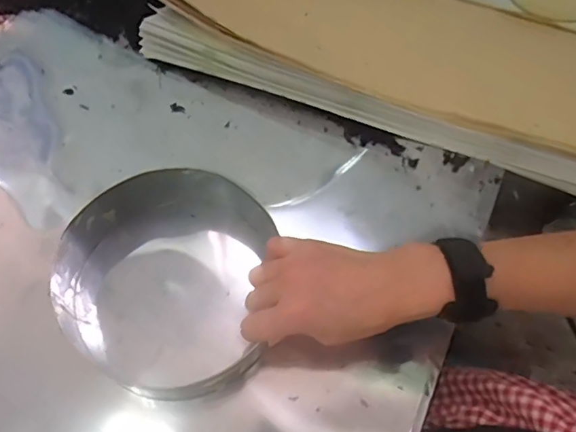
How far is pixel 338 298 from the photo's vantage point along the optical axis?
1.168ft

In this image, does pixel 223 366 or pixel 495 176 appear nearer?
pixel 223 366

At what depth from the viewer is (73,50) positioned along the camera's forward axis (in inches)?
22.47

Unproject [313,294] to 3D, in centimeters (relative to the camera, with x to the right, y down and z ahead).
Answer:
(1.7, 5.4, 35.8)

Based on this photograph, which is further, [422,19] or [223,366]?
[422,19]

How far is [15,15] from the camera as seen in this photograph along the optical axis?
582 millimetres

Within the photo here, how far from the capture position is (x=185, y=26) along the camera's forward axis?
537mm

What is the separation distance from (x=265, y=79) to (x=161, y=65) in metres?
0.123

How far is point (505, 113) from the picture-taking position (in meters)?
0.711

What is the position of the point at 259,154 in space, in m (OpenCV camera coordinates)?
(-0.029, -0.062, 0.523)

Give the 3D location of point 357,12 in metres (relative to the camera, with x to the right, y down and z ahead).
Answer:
(0.088, -0.259, 0.667)

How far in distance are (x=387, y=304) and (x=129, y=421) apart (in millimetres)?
228

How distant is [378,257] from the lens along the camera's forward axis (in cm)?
36.6

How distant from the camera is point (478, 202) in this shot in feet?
1.715

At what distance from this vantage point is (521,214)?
1.019 m

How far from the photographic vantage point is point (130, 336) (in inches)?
17.00

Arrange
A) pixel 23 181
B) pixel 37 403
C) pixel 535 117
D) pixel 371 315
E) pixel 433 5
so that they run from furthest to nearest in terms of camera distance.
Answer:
1. pixel 535 117
2. pixel 433 5
3. pixel 23 181
4. pixel 37 403
5. pixel 371 315

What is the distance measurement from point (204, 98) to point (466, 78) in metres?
0.356

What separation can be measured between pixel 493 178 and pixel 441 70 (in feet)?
0.754

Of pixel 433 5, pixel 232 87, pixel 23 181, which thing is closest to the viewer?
pixel 23 181

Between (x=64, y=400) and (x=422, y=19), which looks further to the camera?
(x=422, y=19)

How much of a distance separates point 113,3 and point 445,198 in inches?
17.95

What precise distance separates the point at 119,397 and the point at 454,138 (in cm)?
39.7
